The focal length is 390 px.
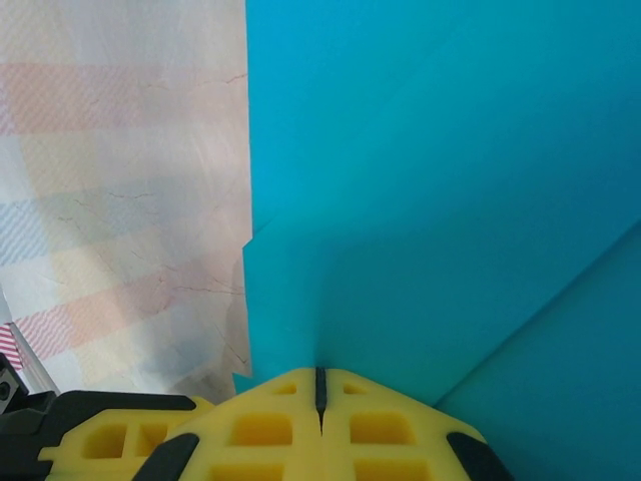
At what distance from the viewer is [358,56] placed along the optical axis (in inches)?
2.53

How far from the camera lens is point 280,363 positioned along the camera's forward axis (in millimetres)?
103

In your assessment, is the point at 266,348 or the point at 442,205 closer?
the point at 442,205

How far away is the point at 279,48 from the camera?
75mm

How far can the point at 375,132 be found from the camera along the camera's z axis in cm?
6.6

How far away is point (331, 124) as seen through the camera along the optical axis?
0.235 feet

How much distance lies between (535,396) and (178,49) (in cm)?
10.7

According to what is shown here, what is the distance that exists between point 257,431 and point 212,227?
0.191 feet

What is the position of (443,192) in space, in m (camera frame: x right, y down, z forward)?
(0.020, -0.008, 0.061)

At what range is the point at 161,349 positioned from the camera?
166mm

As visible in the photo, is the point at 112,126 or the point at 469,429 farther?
the point at 112,126

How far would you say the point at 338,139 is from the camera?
0.235 ft

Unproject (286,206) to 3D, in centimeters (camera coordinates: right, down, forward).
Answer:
(-0.6, -0.8, 8.5)

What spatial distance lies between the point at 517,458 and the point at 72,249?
0.760 feet

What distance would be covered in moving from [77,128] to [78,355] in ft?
0.648

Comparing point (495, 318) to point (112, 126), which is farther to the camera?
point (112, 126)

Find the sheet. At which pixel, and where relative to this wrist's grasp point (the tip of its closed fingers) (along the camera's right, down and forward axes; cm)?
(441, 180), offset (1.8, -4.5, -3.2)

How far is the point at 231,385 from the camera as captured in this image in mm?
130
